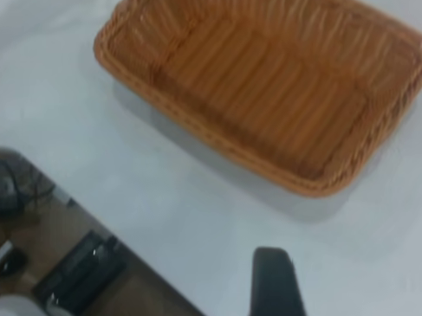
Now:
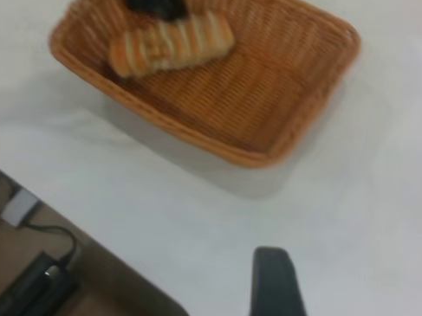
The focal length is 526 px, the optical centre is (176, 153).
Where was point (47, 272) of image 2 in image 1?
[95, 251]
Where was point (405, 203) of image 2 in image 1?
out of view
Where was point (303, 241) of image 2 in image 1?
[358, 270]
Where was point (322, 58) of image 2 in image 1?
[391, 69]
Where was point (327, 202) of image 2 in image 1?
[388, 228]
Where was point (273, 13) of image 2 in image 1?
[336, 17]
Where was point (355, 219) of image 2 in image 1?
[418, 250]
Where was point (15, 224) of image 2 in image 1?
[65, 202]
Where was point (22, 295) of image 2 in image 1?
[70, 273]
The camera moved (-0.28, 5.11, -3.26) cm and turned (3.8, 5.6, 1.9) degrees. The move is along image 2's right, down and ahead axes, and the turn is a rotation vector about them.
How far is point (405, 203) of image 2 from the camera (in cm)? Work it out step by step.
In image 1: out of view, so can't triangulate
Depth ≈ 55.8 cm
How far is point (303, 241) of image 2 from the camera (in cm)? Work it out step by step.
In image 1: (358, 270)
Lens distortion: small
Without the rotation = (358, 270) rotated by (-3.8, -5.6, -1.9) degrees = (309, 298)
Disparity in y = 298 − 241 = 57 px
Pixels from centre = 298 − 153 = 145 px
Depth = (focal length × move down − pixels from centre × move ahead) ÷ disparity = (526 × 5.11 − 145 × (-3.26)) ÷ 57 = (2687.86 − (-472.7)) ÷ 57 = 3160.56 ÷ 57 = 55.4 cm
